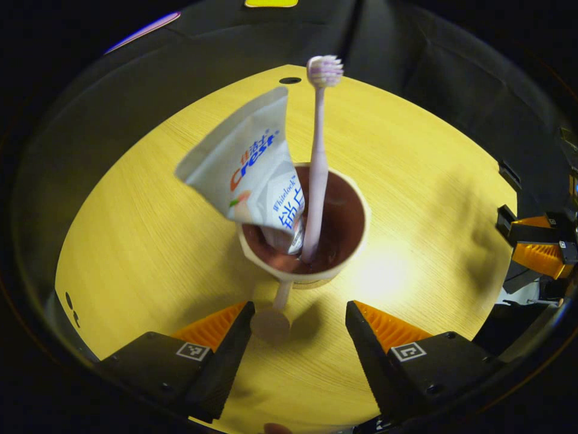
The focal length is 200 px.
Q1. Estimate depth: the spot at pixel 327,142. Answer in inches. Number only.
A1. 10.2

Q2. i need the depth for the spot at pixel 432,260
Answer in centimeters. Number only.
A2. 18.0

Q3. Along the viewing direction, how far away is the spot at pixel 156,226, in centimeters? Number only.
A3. 22.4

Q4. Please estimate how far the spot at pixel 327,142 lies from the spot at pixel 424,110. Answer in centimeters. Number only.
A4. 30.7

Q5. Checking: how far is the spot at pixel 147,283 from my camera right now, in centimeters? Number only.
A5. 19.2

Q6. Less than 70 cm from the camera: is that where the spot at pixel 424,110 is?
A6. Yes

